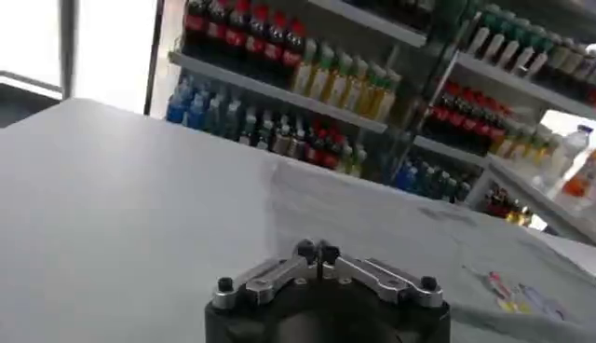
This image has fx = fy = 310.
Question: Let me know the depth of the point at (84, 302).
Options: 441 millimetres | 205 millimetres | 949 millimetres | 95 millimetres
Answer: 205 millimetres

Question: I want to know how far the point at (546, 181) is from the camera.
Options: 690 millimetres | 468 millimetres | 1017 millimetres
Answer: 1017 millimetres

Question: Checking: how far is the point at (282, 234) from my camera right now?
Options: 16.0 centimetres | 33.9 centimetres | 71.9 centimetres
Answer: 33.9 centimetres

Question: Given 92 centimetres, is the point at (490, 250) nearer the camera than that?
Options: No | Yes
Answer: Yes

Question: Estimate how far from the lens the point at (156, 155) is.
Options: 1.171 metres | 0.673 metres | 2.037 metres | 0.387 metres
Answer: 0.387 metres

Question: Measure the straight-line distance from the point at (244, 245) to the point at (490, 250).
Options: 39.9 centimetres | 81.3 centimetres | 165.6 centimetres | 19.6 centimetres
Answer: 39.9 centimetres

